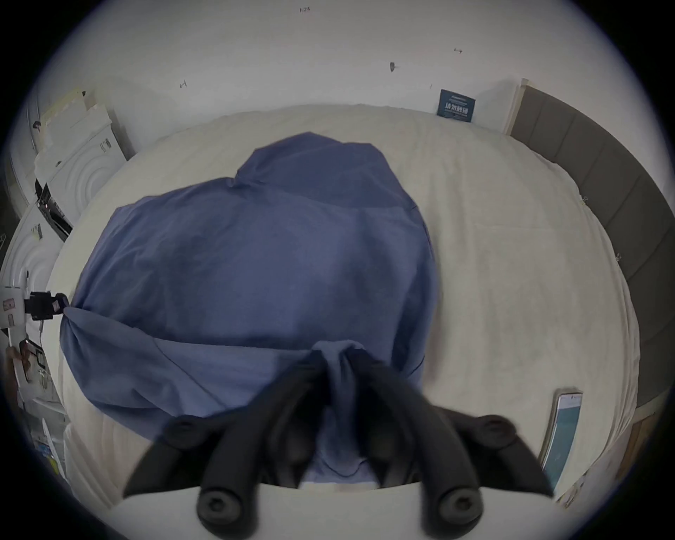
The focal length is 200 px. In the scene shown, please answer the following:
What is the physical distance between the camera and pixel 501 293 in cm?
15.8

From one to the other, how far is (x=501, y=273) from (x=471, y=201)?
115mm

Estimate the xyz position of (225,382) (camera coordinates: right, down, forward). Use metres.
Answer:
(-0.083, 0.083, 0.117)

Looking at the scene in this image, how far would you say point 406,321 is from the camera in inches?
5.67

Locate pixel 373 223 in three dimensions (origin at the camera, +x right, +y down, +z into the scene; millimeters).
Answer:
(36, -47, 196)

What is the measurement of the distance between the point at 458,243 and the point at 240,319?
226 millimetres

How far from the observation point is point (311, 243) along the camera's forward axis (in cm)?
18.5

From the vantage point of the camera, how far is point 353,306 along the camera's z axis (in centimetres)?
15.4

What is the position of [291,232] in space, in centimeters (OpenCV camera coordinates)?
(-4.5, -3.8, 19.3)

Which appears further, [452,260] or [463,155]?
[463,155]

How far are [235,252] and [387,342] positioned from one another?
0.534 feet

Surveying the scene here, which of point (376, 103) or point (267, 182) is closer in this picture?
point (267, 182)

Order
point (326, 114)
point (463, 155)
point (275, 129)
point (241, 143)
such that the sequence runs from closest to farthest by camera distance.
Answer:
point (463, 155) → point (241, 143) → point (275, 129) → point (326, 114)

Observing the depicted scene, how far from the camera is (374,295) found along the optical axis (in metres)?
0.15

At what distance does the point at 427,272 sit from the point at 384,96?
34.27 inches

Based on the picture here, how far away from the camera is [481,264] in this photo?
175mm

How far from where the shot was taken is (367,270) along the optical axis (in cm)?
16.8

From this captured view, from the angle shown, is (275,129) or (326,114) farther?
(326,114)

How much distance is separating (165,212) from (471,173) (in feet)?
1.70

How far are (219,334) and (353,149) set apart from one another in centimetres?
27.1

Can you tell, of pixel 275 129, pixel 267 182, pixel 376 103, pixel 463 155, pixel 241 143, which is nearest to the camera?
pixel 267 182

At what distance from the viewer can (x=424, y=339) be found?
0.13 metres

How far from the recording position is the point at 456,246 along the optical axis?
0.19 meters
